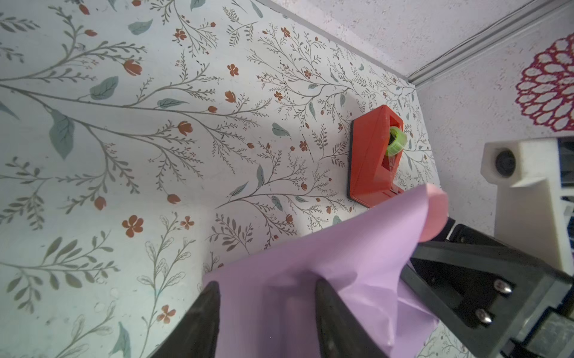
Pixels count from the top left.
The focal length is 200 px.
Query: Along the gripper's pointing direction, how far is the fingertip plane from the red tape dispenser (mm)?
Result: 235 millimetres
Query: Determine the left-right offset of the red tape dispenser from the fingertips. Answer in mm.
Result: 168 millimetres to the right
